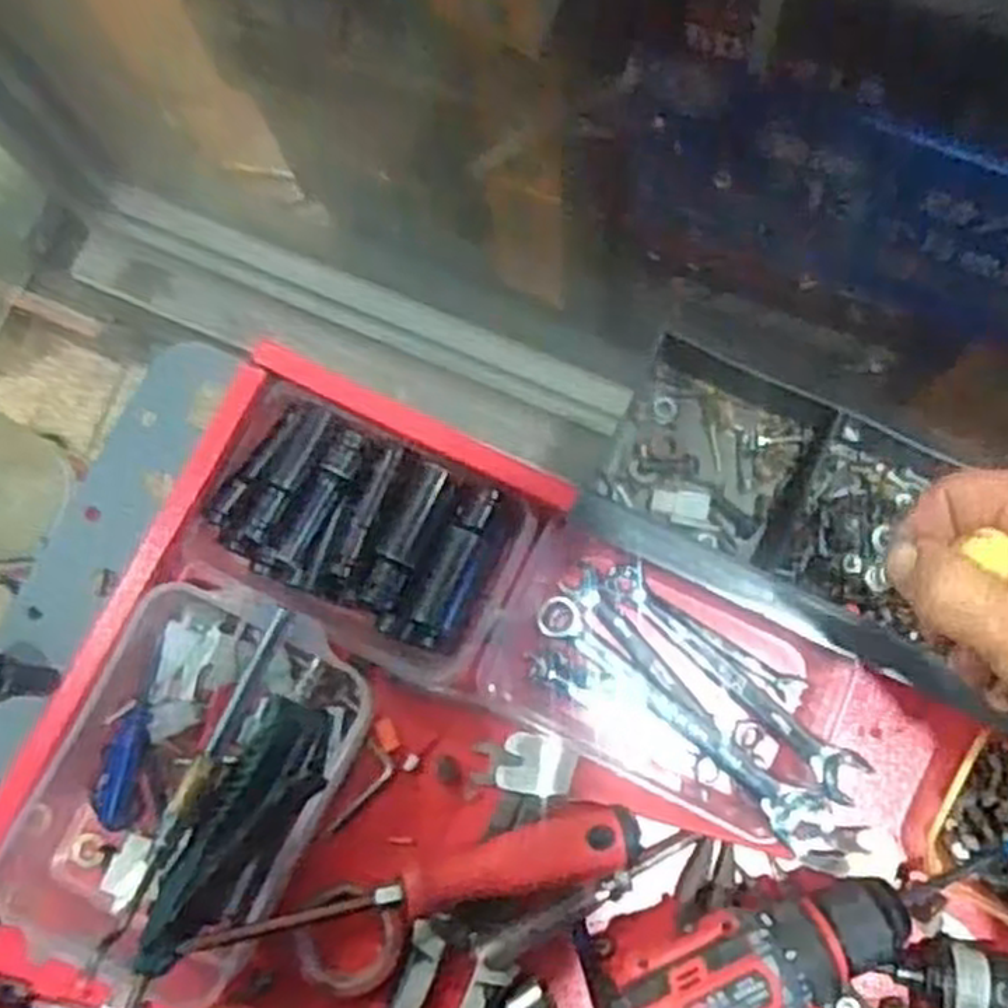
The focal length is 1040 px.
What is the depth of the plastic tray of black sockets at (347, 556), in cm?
55.0
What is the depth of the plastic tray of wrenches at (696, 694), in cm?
53.1
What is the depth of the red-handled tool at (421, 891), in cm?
49.0
